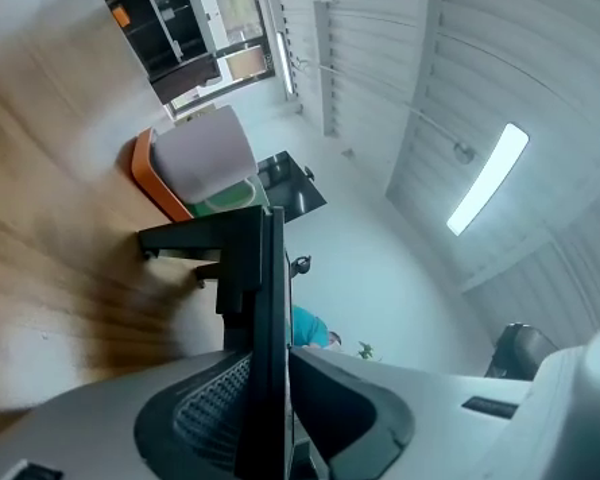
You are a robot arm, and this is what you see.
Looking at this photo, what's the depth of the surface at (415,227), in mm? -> 3098 millimetres
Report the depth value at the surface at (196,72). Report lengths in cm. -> 143.0 centimetres
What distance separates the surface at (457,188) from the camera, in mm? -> 2048 millimetres
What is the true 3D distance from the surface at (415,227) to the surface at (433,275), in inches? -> 31.7 inches
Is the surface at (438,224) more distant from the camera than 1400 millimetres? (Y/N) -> Y
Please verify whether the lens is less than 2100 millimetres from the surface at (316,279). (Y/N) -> N
